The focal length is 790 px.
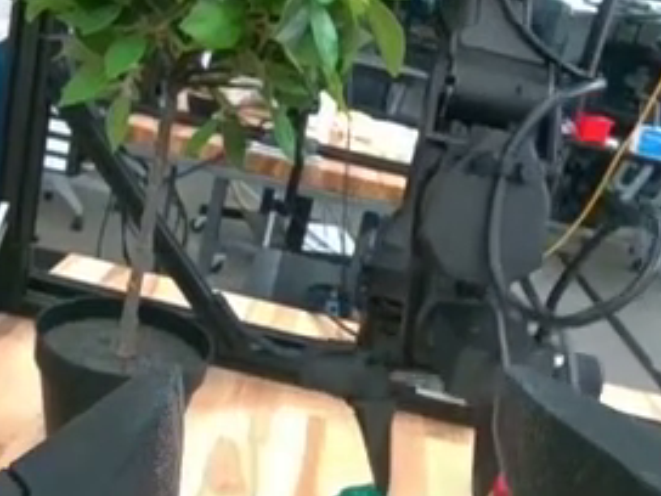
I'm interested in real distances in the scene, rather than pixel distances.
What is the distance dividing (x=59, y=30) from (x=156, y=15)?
0.287 m

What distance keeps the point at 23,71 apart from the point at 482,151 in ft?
1.366

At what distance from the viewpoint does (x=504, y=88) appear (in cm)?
44.8

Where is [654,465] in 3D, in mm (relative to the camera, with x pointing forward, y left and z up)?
(78, -31, -21)

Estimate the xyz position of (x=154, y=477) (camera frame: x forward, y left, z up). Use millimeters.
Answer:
(84, 19, -25)

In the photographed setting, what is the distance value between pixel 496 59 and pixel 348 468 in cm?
33.0

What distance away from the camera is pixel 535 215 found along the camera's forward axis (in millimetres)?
406

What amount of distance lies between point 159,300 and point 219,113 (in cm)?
41.7

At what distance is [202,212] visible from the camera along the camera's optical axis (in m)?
3.310

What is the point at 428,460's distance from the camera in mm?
658

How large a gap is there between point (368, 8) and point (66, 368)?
27.6 cm

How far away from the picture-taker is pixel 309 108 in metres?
0.441

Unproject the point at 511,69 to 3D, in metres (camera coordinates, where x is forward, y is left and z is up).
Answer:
(0.457, -0.101, 0.101)

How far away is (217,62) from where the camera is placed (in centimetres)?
42.8

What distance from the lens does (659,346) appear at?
3667 mm

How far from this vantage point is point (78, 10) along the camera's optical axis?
0.391 m

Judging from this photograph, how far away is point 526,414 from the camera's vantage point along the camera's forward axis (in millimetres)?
99
